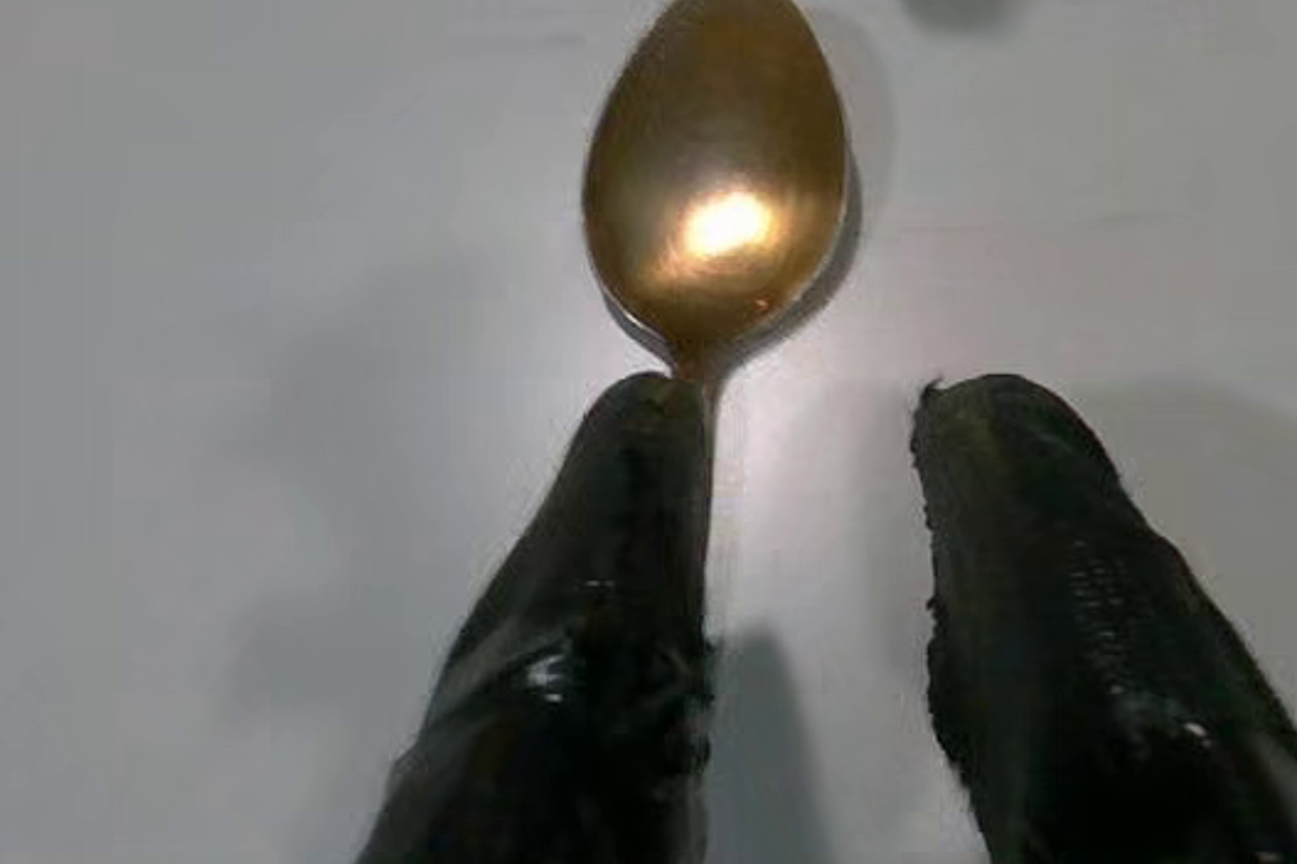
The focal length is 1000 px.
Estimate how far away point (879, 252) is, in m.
0.135
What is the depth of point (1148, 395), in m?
0.120
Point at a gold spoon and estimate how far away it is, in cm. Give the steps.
Pixel: (719, 153)
Opposite edges: (617, 82), (822, 267)
Span in pixels = √((822 − 617)² + (267 − 82)²) = 276 px
True span ≈ 4.2 cm
Distance = focal length × true span / span in pixels = 1000 × 4.2 / 276 = 15.2 cm
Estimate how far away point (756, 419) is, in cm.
12.7
